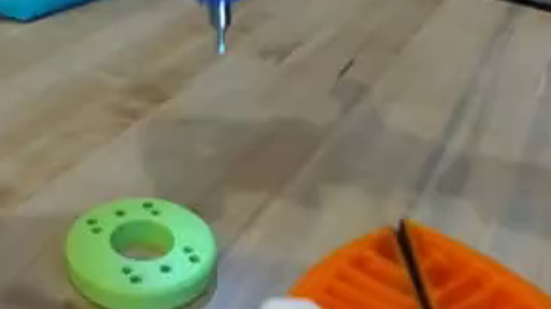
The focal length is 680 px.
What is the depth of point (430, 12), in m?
0.823
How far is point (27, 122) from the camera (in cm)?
53.1
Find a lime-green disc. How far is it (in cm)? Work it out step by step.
Position in the image: (139, 240)
Opposite edges: (66, 256), (214, 256)
Size in pixels = 214 - 66 = 148 px
Physical size ≈ 8.5 cm
Distance = focal length × physical size / size in pixels = 680 × 8.5 / 148 = 39.1 cm
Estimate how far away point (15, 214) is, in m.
0.441
